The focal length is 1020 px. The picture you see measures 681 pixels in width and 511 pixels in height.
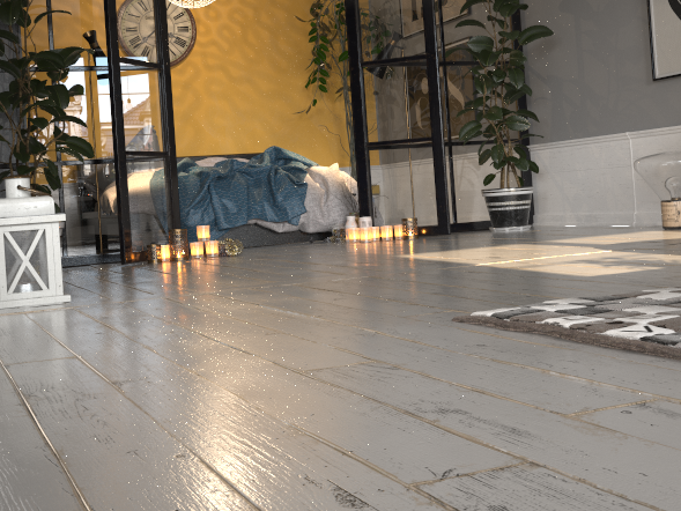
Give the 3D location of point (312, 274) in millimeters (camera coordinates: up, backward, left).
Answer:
(-78, -4326, 116)

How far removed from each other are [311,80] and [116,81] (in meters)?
3.95

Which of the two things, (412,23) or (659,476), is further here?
(412,23)

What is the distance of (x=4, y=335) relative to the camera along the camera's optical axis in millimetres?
2853

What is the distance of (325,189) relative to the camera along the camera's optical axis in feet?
24.6

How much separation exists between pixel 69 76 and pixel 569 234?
3.18 metres

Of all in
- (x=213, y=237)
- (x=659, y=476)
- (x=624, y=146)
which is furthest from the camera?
(x=213, y=237)

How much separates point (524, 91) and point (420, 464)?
5.90 meters

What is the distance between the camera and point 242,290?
3723 millimetres

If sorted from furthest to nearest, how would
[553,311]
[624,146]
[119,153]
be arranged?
[624,146]
[119,153]
[553,311]

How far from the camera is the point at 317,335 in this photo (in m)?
2.37

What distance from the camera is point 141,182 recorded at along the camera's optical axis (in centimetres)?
618

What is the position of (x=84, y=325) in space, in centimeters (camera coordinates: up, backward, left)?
(-20, -295, 73)

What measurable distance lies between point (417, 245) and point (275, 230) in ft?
5.24

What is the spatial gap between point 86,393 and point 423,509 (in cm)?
96

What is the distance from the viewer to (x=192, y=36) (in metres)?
9.21

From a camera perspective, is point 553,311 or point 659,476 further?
point 553,311

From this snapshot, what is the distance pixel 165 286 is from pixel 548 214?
3898mm

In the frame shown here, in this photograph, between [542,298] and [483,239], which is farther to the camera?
[483,239]

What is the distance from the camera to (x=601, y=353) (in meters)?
1.85

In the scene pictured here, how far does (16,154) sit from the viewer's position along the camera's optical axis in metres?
5.46

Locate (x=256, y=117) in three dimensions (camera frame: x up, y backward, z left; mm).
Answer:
(1289, -9498, 787)

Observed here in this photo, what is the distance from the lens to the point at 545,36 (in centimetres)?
671
